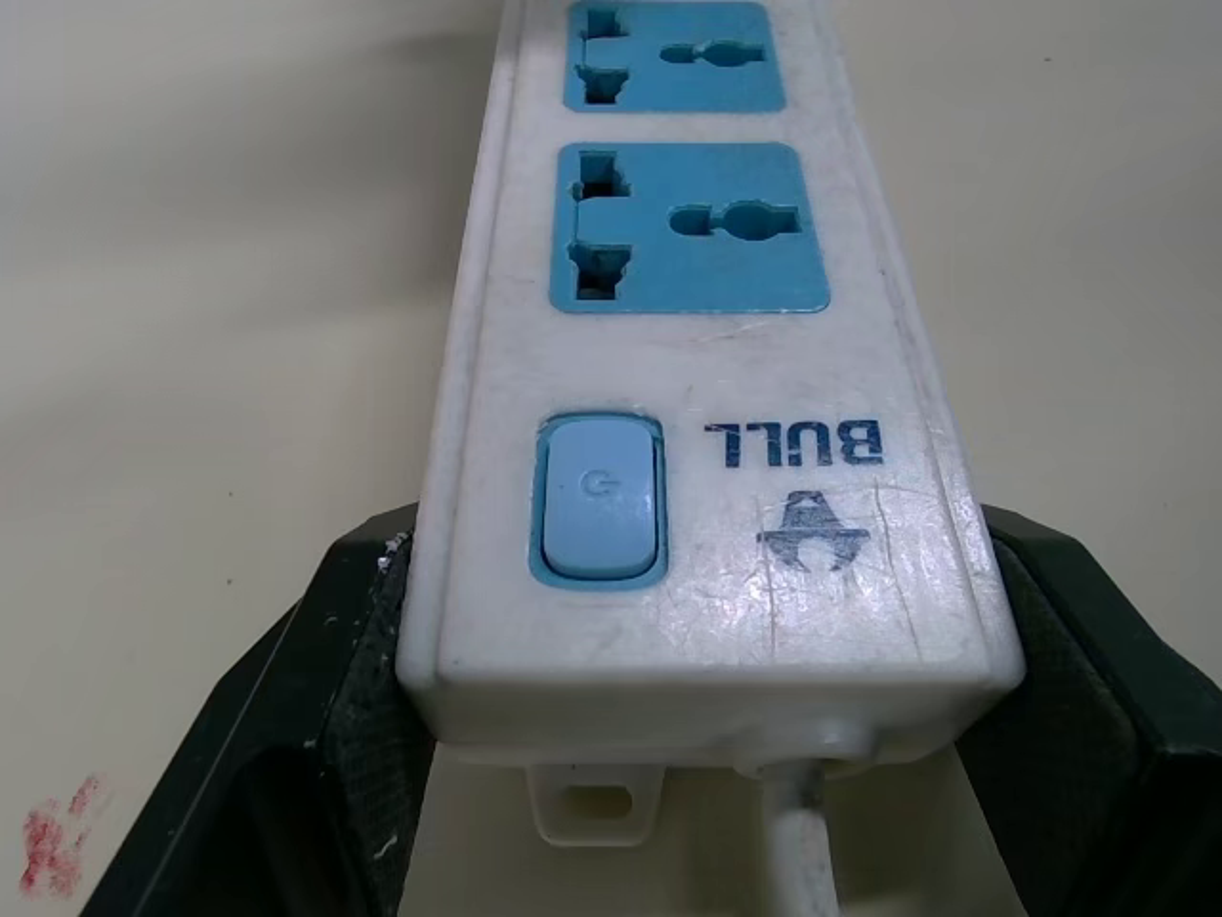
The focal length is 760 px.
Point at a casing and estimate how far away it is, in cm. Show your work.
Pixel: (707, 383)
Edge pixels: (442, 386), (940, 386)
Size in the image = 940 - 442 = 498 px
Physical size ≈ 5.4 cm
Depth = focal length × physical size / size in the image = 760 × 5.4 / 498 = 8.2 cm
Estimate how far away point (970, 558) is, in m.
0.069
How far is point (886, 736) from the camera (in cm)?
7.2
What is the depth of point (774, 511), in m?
0.072
